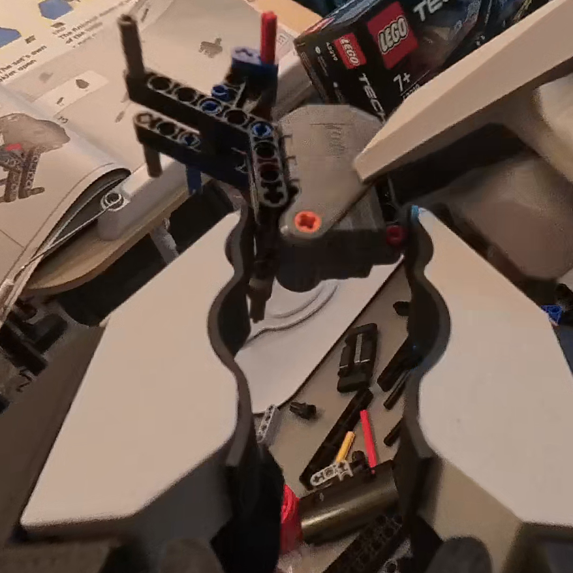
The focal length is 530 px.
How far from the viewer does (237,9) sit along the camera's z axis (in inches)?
16.49

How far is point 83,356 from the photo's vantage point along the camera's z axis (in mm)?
90

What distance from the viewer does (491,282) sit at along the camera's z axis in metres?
0.101

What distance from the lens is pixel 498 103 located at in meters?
0.118

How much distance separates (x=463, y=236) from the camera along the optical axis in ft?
0.495

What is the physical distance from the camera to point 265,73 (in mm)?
154

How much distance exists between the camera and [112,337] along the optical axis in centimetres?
9.3

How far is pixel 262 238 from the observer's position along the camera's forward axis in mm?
132

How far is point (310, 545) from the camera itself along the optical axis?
0.277 metres
